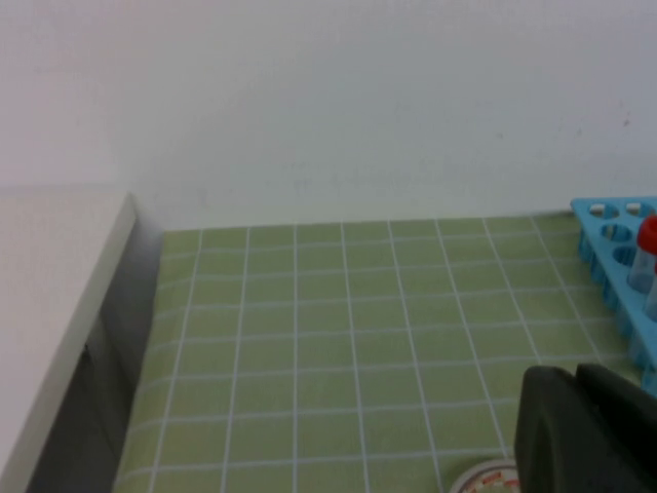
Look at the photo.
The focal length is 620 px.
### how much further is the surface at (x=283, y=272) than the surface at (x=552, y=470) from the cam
The surface at (x=283, y=272) is 53.7 cm farther back.

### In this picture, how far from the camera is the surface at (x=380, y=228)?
Approximately 68.3 cm.

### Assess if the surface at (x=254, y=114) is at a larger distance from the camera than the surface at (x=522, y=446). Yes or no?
yes

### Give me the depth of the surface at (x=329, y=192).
Somewhere near 66.2 cm.

